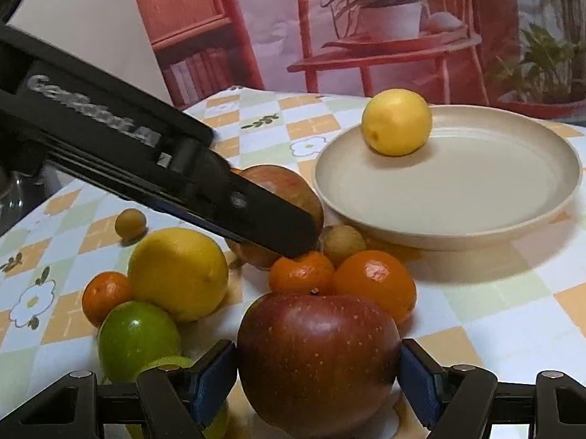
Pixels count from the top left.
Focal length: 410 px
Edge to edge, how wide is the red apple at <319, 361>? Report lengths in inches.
about 2.0 inches
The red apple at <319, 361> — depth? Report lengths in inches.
about 4.6 inches
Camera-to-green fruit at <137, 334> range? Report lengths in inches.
about 7.3 inches
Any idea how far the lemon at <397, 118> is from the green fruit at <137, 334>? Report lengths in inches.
about 9.5 inches
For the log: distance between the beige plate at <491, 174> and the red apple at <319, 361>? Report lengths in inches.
about 9.2 inches
